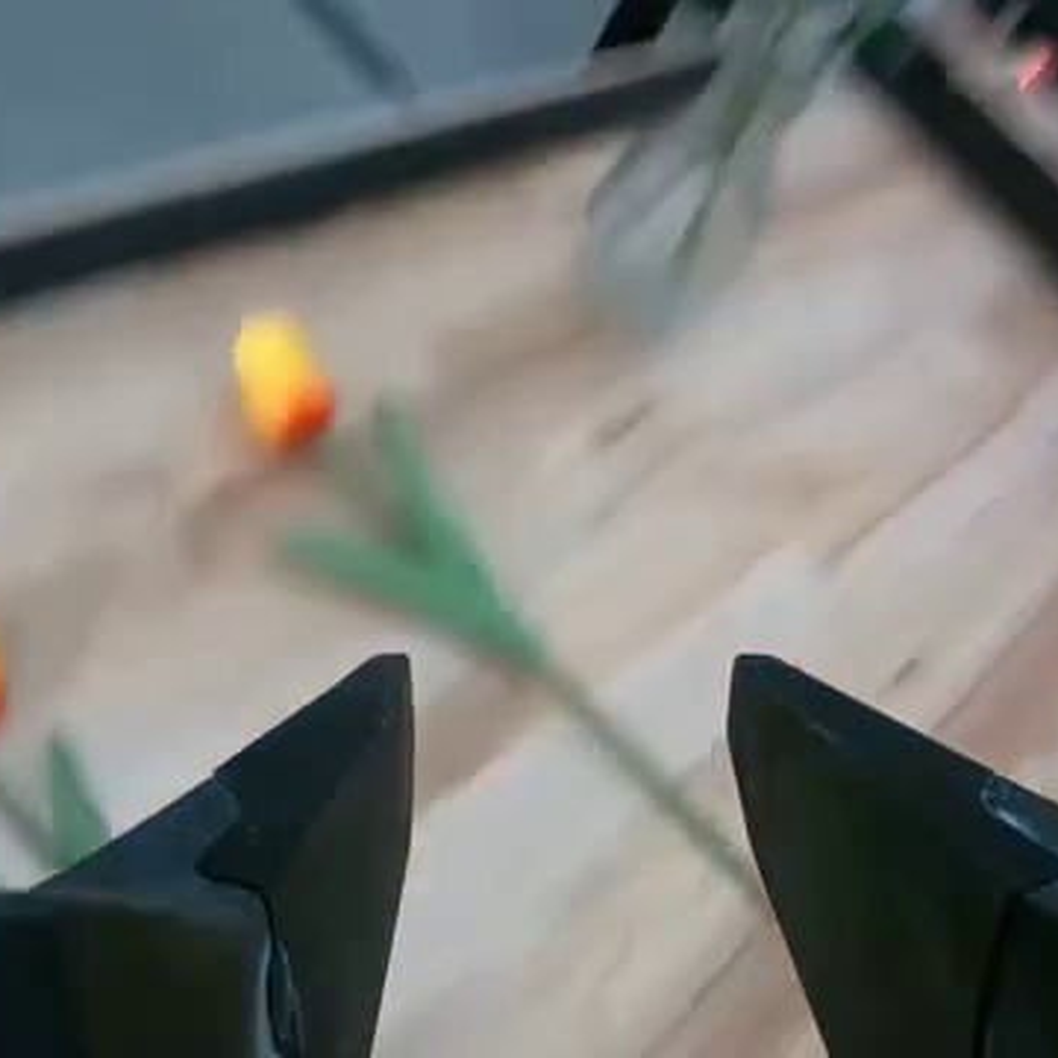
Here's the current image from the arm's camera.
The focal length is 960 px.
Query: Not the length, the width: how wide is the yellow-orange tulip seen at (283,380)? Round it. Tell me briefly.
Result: Maybe 3 cm.
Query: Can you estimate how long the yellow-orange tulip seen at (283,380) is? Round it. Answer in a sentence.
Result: It measures roughly 5 cm.
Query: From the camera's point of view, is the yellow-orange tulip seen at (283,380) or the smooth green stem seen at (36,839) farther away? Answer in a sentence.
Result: The yellow-orange tulip is the farther one.
